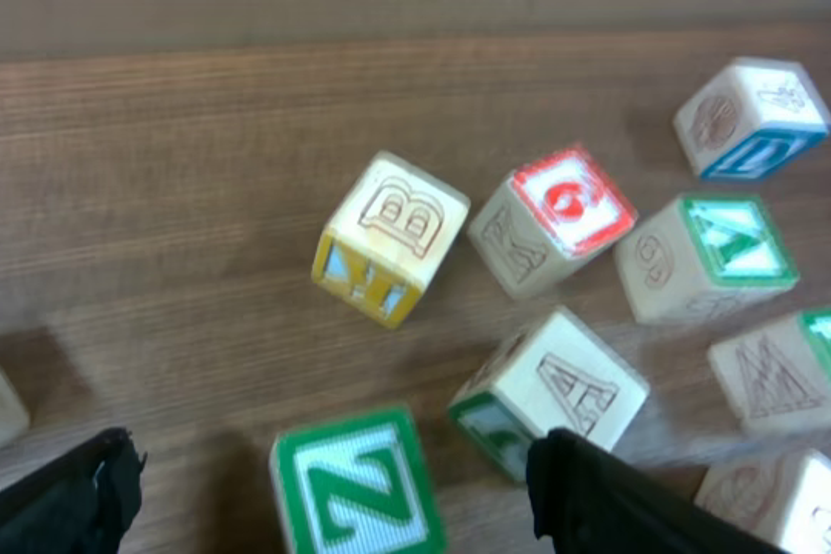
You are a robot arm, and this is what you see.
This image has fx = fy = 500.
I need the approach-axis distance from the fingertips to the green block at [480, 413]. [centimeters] 2.7 centimeters forward.
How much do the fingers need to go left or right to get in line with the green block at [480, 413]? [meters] Roughly 0.035 meters right.
